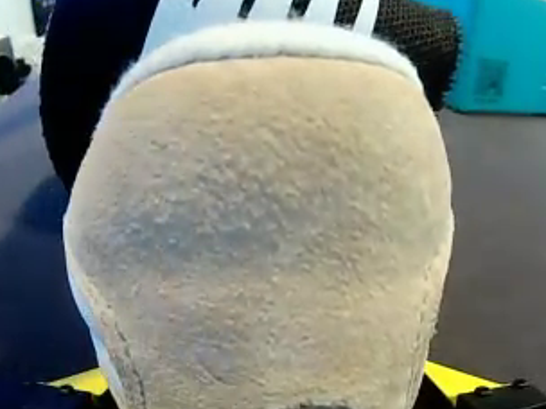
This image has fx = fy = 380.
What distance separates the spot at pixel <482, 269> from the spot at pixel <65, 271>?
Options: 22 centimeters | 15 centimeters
22 centimeters
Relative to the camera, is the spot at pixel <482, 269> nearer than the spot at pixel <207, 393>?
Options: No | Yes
No
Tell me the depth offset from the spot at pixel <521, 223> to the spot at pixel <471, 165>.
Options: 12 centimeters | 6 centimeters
6 centimeters
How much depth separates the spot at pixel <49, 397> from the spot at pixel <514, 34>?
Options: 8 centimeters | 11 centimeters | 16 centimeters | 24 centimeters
24 centimeters
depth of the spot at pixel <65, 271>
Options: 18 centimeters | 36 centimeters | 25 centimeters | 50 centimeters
18 centimeters
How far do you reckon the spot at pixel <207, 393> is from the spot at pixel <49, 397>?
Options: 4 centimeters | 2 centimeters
4 centimeters
